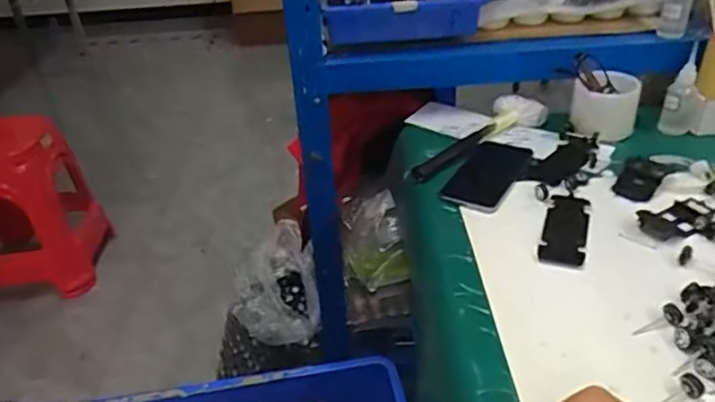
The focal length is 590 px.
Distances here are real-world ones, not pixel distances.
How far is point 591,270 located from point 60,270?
5.637 feet

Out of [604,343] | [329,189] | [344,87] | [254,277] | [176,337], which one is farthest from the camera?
[176,337]

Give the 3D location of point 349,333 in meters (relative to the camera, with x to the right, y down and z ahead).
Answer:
(-0.016, 0.285, 1.267)

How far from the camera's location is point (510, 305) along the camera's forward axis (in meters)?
0.581

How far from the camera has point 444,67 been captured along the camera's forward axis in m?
0.896

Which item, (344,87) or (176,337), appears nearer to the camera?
(344,87)

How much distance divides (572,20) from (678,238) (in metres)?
0.443

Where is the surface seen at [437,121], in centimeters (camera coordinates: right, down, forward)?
(12.4, -12.3, 91.1)

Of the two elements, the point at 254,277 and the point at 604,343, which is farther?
the point at 254,277

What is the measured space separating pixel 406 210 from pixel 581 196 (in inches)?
14.00

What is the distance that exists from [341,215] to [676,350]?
24.74 inches

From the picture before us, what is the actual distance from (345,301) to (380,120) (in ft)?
1.190

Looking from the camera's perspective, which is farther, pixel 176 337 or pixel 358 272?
pixel 176 337

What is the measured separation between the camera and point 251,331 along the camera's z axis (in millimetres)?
1328

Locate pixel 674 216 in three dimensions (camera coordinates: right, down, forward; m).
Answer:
(0.366, 0.018, 0.678)

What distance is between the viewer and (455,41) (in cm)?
89.1

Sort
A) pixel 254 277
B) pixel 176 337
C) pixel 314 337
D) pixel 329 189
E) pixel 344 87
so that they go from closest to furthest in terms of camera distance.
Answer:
pixel 344 87 < pixel 329 189 < pixel 314 337 < pixel 254 277 < pixel 176 337

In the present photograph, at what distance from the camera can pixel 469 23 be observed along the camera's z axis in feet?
2.880

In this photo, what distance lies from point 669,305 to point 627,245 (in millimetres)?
104

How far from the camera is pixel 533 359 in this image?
0.529 meters

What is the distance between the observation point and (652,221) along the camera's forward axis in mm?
662

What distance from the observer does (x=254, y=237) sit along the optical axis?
1.923 metres

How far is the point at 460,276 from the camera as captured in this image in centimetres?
61.3
